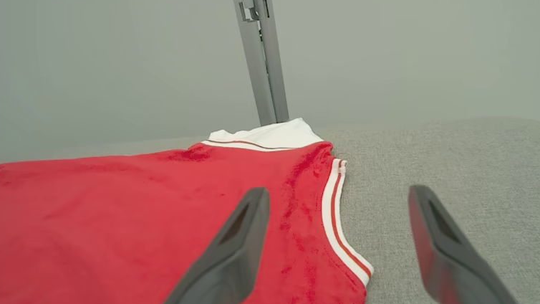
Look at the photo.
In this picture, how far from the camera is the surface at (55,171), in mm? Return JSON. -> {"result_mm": 441}
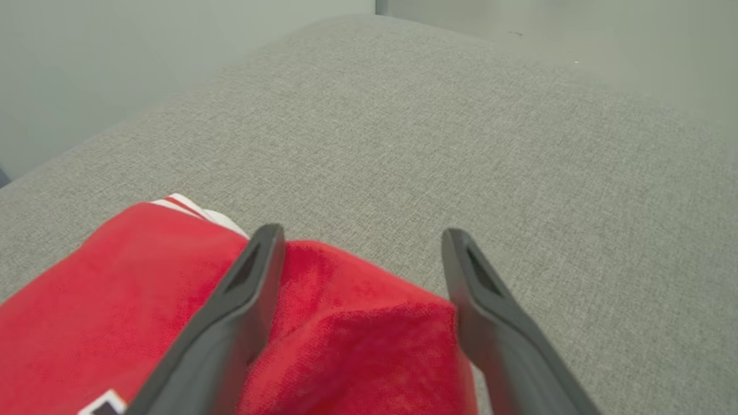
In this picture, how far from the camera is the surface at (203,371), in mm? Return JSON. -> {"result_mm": 67}
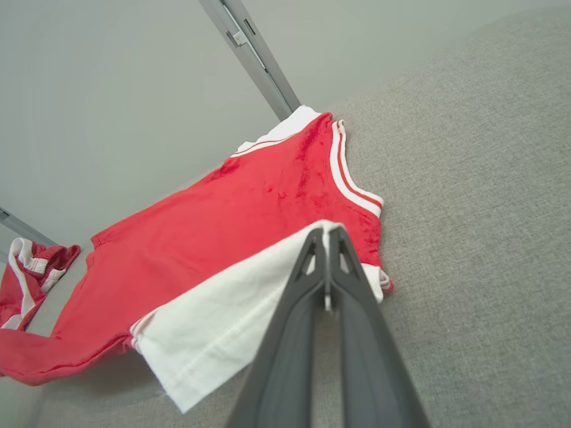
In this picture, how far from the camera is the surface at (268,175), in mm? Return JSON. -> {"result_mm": 324}
